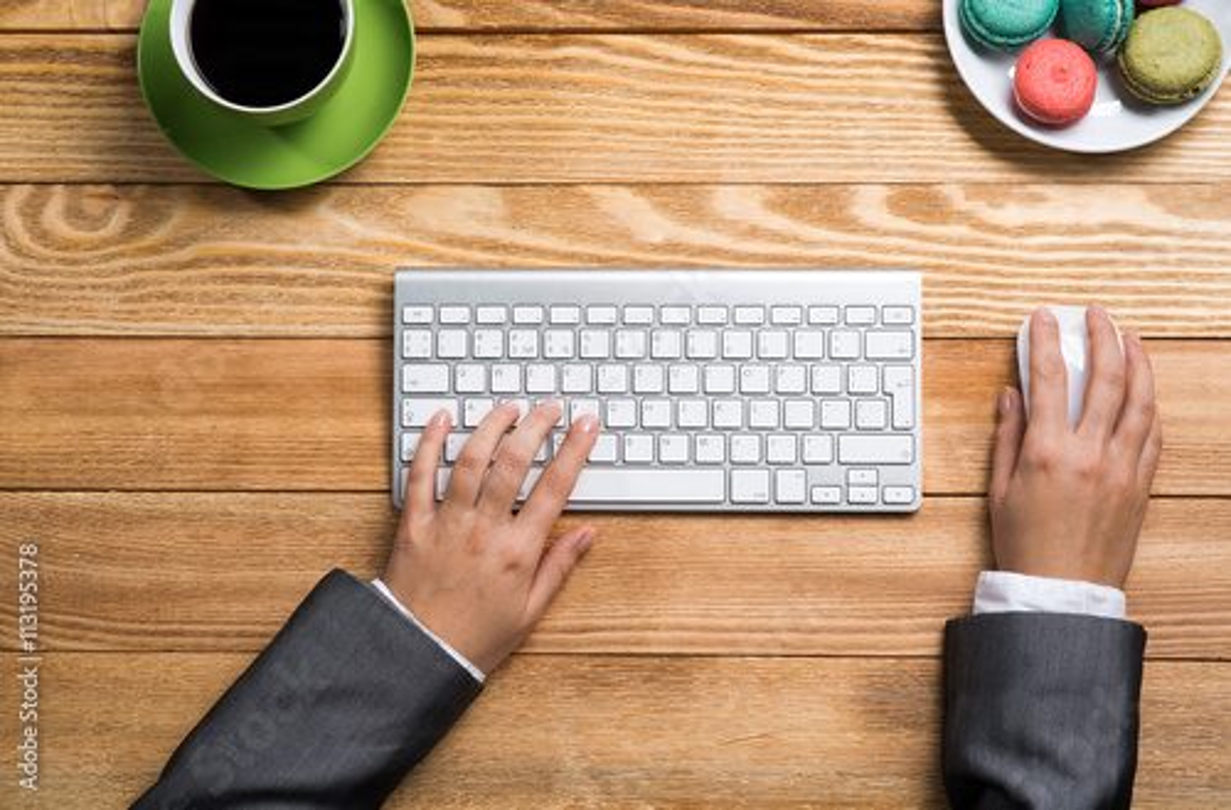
### Please estimate the real-world length of the white computer keyboard at column 683, row 382, taking its longest visible dimension.
1: 282 millimeters 2: 436 millimeters 3: 672 millimeters 4: 183 millimeters
1

### In the real world, how long is the white shirt cuff at column 1045, row 597?
1: 143 millimeters 2: 78 millimeters 3: 24 millimeters 4: 43 millimeters
2

### width of the white computer mouse at column 1069, row 355?
1: 36 millimeters 2: 56 millimeters
2

### The pink macaron at column 1054, row 82 less wide than 60 millimeters?
1: No 2: Yes
2

### what depth is the white computer keyboard at column 683, row 382 at
1: 485 millimeters 2: 287 millimeters 3: 822 millimeters 4: 169 millimeters
3

### Looking at the green macaron at column 1170, row 55, how wide is it?
1: 225 millimeters 2: 50 millimeters 3: 82 millimeters 4: 136 millimeters
2

### Camera distance of the spacebar key at column 648, row 486?
1: 442 millimeters 2: 821 millimeters
2

